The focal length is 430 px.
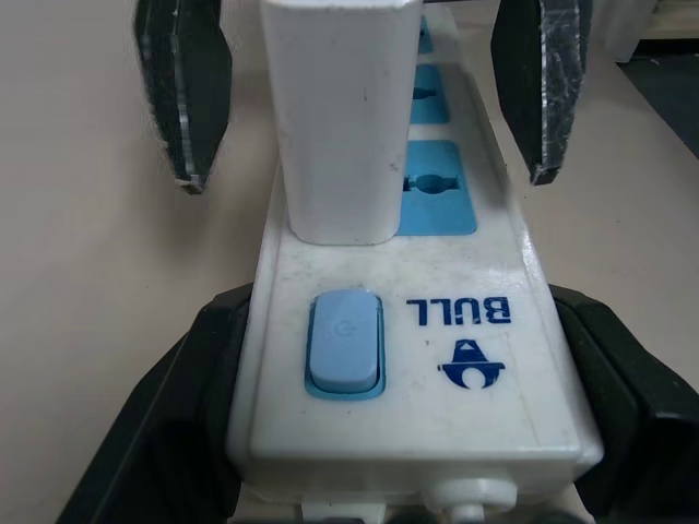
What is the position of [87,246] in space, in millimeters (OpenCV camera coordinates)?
(-79, -5, 129)

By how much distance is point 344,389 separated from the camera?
0.220 feet

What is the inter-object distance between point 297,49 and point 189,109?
26mm

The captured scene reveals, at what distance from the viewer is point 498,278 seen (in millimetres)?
82

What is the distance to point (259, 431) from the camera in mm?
64

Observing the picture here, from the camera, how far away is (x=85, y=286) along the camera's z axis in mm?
120

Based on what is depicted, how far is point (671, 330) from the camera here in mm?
108

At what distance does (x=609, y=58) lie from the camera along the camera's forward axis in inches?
7.82

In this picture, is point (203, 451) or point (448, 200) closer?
point (203, 451)

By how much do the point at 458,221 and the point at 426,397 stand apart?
0.132ft

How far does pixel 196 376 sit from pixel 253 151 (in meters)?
0.108

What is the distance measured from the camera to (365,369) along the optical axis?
0.067 meters

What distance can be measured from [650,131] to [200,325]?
0.177m

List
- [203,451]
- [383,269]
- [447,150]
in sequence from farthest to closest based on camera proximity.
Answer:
[447,150], [383,269], [203,451]

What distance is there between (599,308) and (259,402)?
62 mm

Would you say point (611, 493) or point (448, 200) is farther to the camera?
point (448, 200)

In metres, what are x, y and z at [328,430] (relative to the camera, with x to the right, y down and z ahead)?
(-0.003, 0.025, 0.064)

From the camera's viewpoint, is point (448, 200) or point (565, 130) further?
point (448, 200)

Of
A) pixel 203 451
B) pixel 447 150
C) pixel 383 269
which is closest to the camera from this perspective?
pixel 203 451

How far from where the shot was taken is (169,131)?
0.076 m

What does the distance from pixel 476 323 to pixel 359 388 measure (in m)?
0.024

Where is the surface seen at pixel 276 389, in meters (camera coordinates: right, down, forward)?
(-0.012, 0.020, 0.068)

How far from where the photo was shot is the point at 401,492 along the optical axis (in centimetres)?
7.2
